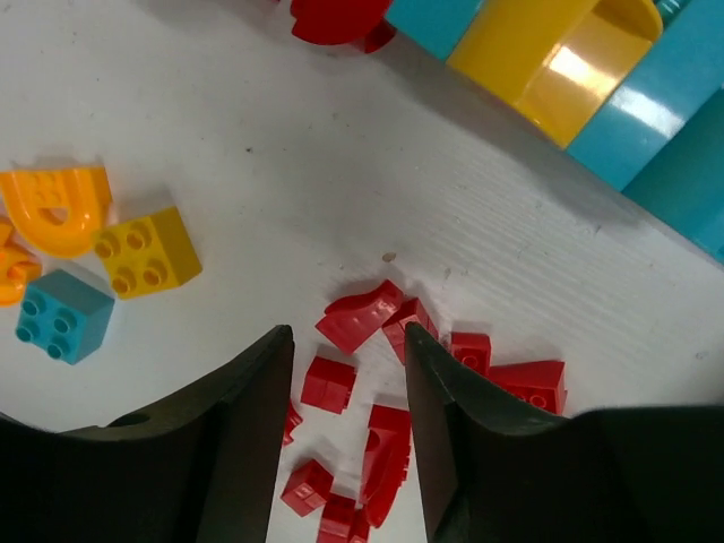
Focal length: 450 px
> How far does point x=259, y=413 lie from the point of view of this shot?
Around 9.5 centimetres
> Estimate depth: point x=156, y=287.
Around 18.6 centimetres
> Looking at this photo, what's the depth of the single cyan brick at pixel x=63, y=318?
Around 19.7 centimetres
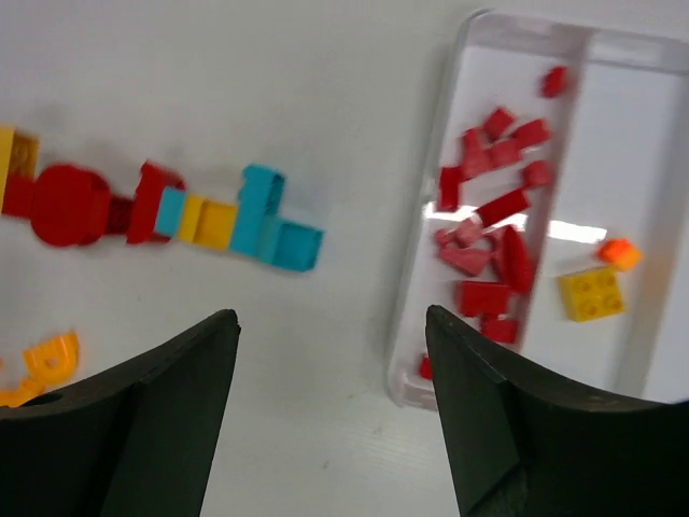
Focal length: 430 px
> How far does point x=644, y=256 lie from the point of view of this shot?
Around 29.6 centimetres
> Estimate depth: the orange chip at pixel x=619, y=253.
Around 28.5 centimetres
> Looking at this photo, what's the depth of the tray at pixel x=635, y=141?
Around 29.7 centimetres
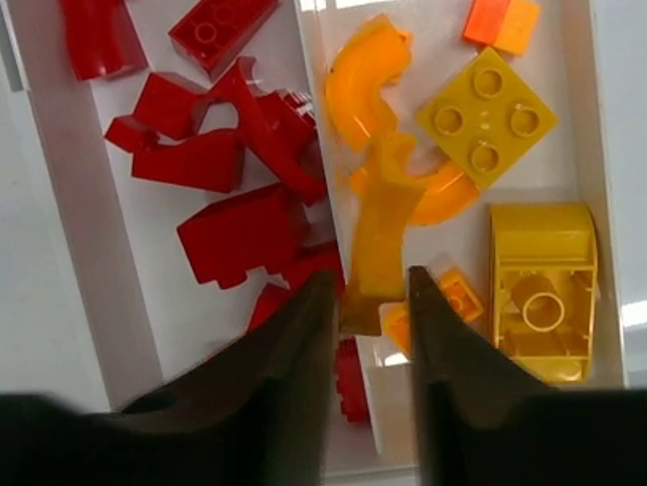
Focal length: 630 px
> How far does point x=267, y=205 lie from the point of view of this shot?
Around 18.8 centimetres
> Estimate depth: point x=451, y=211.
Around 20.5 centimetres
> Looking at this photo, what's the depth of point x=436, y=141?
Around 18.8 centimetres
